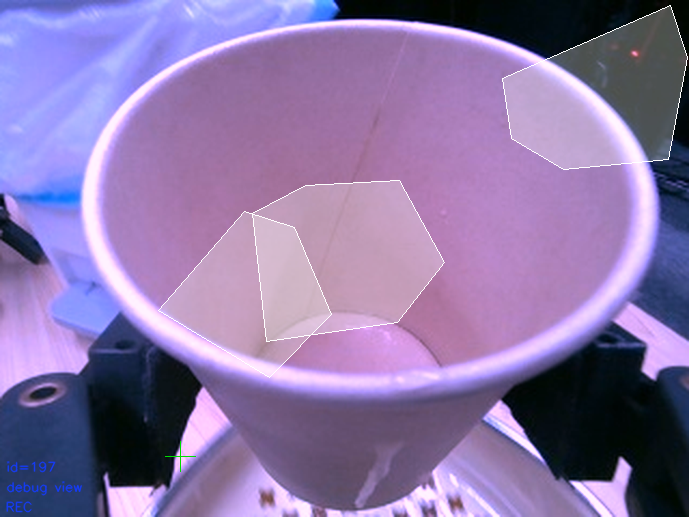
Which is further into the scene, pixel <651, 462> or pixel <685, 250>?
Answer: Pixel <685, 250> is farther.
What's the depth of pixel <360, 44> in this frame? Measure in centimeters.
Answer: About 8.8 cm.
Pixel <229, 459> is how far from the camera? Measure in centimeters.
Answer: The depth is 17.1 cm.
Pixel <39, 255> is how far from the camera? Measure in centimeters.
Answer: About 40.1 cm from the camera.
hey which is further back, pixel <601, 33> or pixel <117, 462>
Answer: Pixel <601, 33>, by depth.
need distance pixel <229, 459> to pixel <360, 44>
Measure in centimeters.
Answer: Approximately 14.9 cm.
